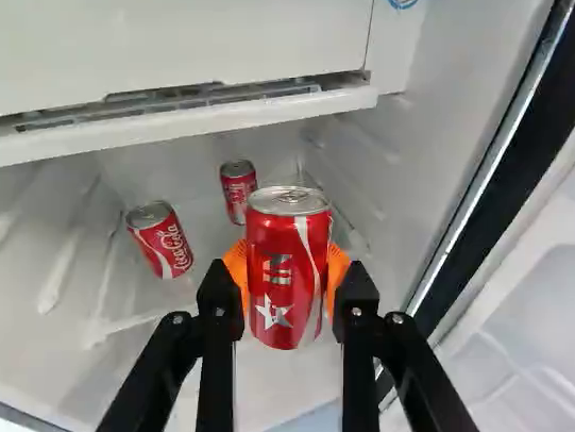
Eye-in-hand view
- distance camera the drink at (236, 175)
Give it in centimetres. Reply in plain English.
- Approximately 39.0 cm.
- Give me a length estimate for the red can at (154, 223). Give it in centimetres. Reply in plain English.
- Looks like 10.6 cm.
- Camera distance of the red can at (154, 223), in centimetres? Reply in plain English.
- I'd say 30.8 cm.
